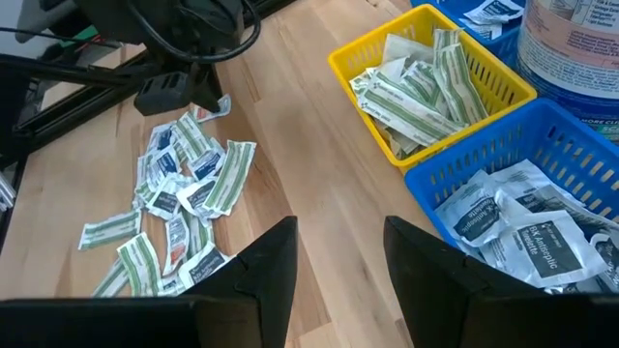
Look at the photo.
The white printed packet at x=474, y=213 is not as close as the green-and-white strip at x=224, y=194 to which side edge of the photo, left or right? left
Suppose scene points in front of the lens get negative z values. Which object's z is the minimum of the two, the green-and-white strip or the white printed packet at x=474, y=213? the green-and-white strip
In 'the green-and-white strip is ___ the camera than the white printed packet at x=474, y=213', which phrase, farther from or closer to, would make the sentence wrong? closer to
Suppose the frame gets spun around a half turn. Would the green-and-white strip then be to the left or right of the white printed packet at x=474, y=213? right
